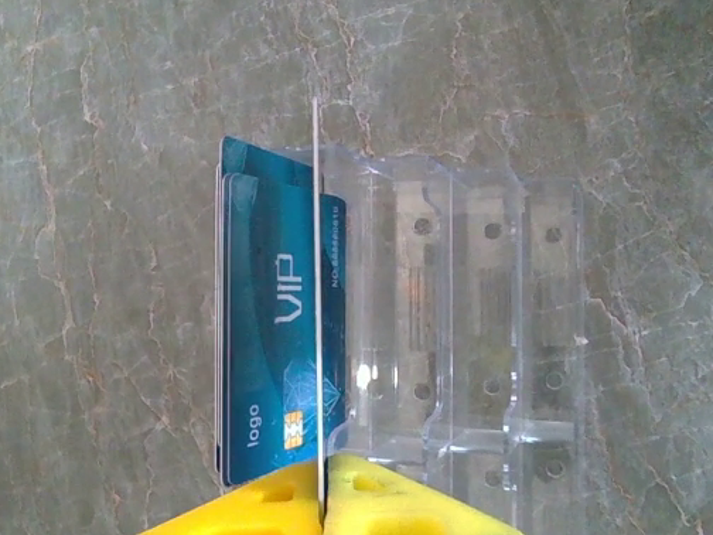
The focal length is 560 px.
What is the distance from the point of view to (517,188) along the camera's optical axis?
0.806ft

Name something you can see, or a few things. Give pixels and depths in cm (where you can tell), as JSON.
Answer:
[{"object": "edge-on card", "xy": [317, 295]}, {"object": "tray", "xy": [491, 307], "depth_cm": 24.4}, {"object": "blue cards", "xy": [266, 323], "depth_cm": 15.9}]

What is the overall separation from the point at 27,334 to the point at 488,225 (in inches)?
10.43

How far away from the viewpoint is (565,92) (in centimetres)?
24.3

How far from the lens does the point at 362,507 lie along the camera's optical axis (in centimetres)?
7.3

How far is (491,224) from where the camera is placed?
247mm

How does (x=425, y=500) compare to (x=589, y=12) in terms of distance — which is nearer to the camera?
(x=425, y=500)

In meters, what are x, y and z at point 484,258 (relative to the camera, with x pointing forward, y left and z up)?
(0.246, -0.056, 0.004)

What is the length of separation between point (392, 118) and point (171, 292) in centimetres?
14.3

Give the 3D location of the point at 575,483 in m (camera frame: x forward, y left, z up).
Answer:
(0.233, -0.091, -0.090)

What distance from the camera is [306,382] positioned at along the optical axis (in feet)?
0.572

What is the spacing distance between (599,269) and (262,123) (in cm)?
17.1

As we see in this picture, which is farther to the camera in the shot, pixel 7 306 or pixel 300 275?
pixel 7 306

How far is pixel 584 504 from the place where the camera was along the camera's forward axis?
23.2 centimetres

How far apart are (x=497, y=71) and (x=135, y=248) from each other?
20.3cm

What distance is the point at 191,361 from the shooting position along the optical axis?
28.3cm

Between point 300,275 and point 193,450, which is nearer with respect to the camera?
point 300,275

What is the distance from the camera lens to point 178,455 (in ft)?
0.927
